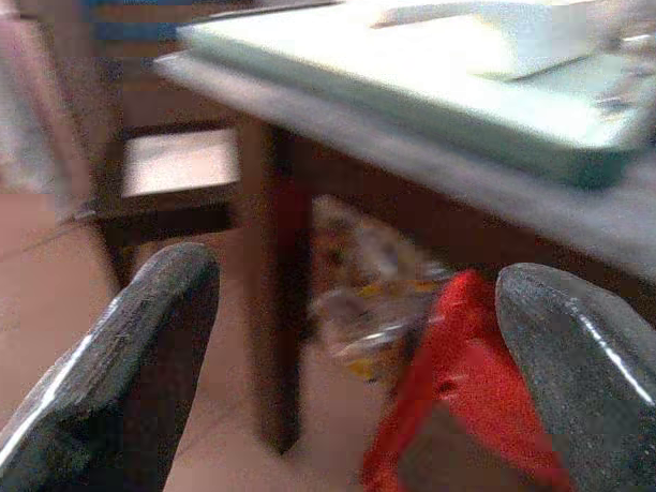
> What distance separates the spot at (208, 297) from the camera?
4 in from the camera.
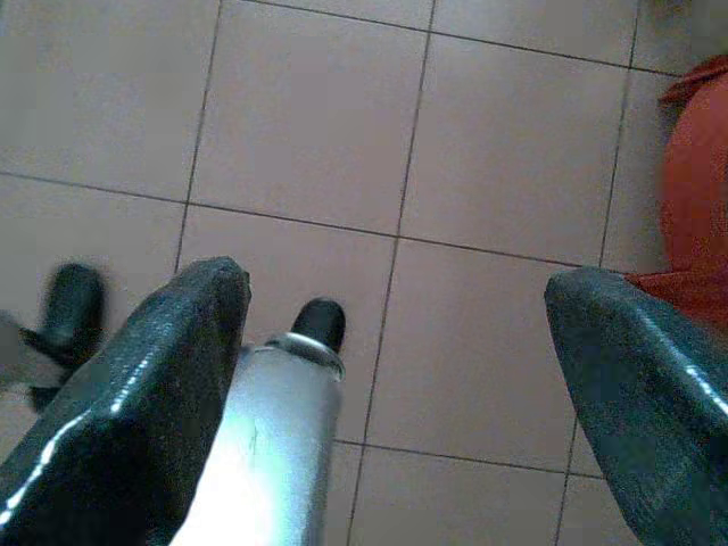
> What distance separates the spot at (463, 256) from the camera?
26 in from the camera.
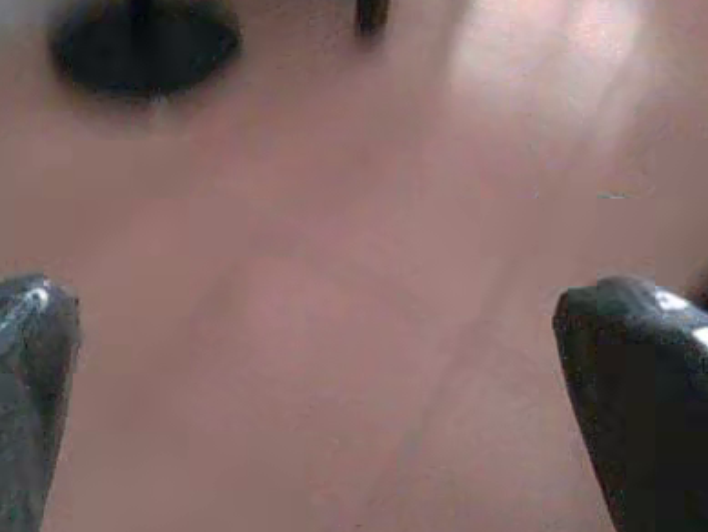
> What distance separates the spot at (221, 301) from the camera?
36 in from the camera.
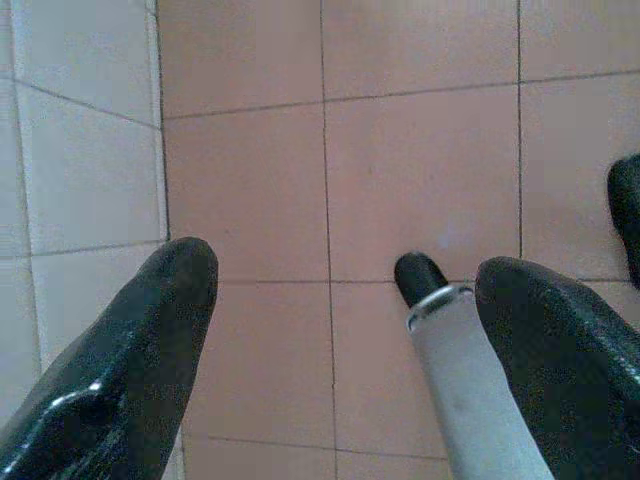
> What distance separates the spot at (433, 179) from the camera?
24 in from the camera.
